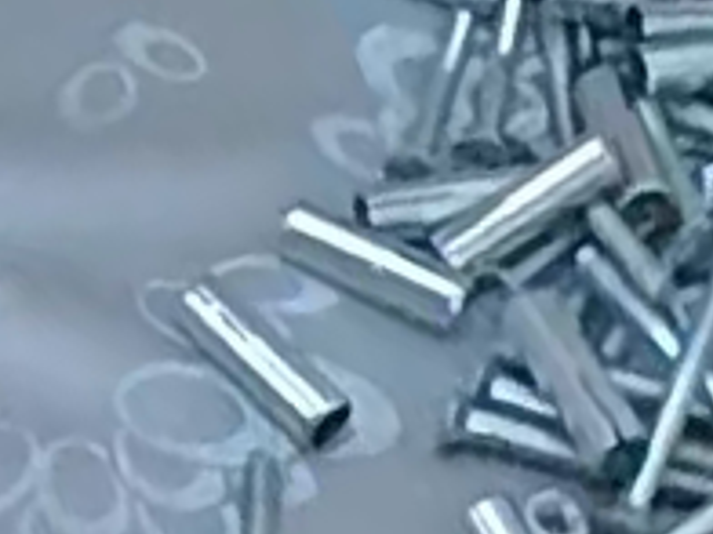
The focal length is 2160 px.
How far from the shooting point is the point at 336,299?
42.2cm

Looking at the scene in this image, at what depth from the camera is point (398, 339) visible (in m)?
0.418

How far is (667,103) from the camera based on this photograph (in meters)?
0.454

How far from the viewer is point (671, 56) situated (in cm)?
46.0

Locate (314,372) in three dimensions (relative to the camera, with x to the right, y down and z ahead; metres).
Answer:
(-0.008, 0.020, 0.407)

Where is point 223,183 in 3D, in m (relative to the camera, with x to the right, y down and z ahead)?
(-0.027, -0.017, 0.437)

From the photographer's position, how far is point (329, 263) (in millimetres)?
425

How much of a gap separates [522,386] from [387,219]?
0.149ft

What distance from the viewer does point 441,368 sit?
0.415m

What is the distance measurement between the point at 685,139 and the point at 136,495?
0.473 feet

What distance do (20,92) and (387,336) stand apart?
0.094 meters

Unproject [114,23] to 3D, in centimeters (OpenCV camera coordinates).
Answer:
(-5.2, -5.2, 46.7)

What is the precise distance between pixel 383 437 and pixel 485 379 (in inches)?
0.87

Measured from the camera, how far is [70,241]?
0.420m

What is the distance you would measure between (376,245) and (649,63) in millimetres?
74

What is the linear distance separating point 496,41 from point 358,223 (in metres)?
0.069

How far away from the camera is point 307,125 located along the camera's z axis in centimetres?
45.4

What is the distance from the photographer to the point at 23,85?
44.9cm
